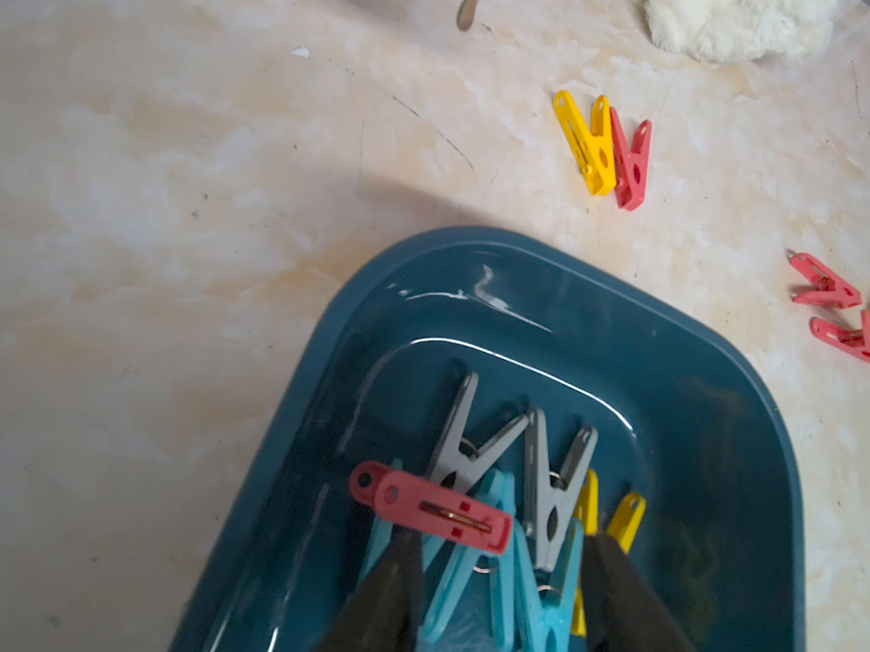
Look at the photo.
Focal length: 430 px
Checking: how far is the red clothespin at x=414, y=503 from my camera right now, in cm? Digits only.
12.4

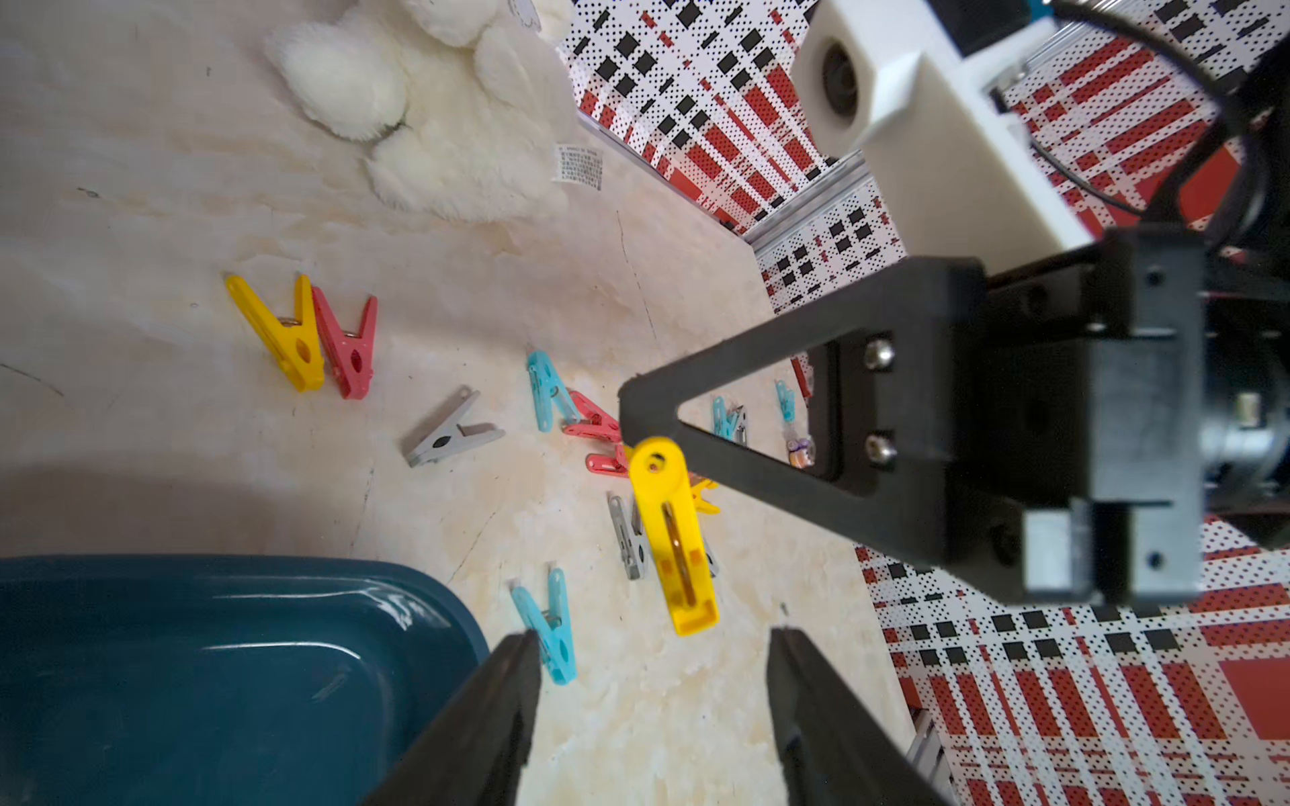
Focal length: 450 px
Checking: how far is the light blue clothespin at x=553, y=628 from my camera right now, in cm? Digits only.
25.5

